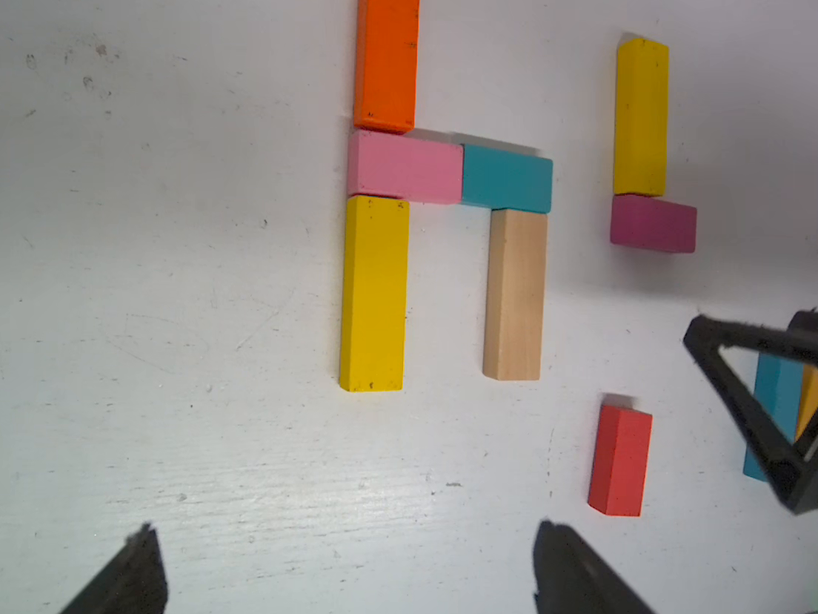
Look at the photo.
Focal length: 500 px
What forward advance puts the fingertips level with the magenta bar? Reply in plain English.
0.225 meters or so.

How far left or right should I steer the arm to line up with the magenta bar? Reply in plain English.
0.182 meters right to line up with the magenta bar.

